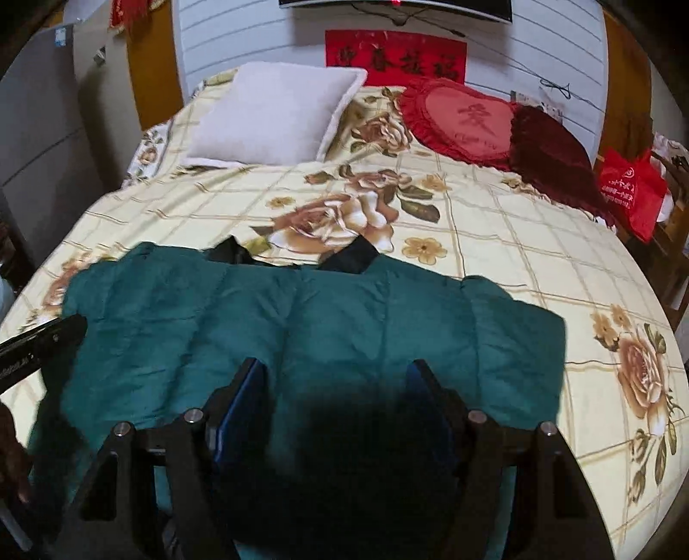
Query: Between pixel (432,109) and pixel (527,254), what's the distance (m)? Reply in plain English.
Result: Around 0.628 m, point to point.
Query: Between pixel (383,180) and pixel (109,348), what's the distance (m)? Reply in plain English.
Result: Around 0.460 m, point to point.
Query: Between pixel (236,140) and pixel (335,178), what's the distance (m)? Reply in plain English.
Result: Around 0.305 m, point to point.
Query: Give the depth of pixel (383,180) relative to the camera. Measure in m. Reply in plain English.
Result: Roughly 0.435 m.
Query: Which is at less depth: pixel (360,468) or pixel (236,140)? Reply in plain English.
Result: The closer one is pixel (360,468).
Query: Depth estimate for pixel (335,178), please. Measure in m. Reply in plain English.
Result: 0.439 m, roughly.
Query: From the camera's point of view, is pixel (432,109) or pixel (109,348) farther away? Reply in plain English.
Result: Pixel (432,109) lies farther out.
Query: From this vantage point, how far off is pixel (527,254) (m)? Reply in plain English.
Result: It's about 0.285 m away.
